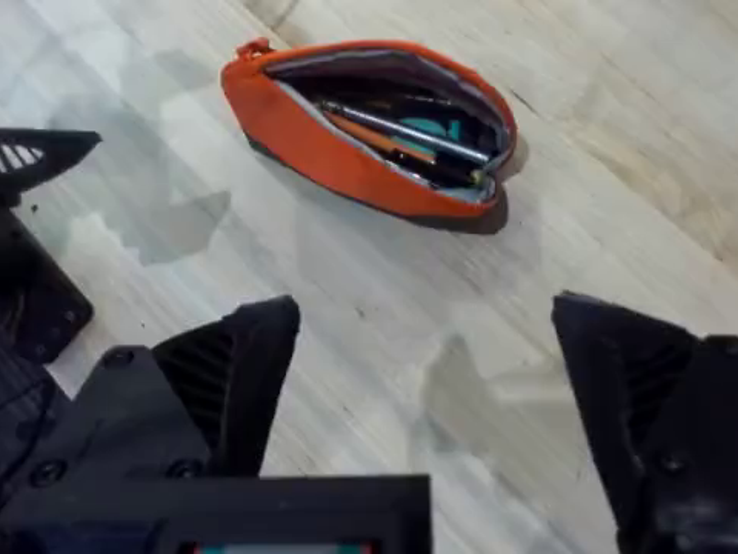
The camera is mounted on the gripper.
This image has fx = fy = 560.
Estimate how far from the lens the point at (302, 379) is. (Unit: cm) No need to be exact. 46
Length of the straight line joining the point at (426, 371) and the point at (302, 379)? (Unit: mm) 103
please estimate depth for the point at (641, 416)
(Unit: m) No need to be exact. 0.12
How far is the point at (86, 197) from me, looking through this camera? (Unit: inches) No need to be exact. 21
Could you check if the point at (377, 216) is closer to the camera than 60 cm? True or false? true
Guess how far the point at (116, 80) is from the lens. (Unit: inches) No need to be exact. 21
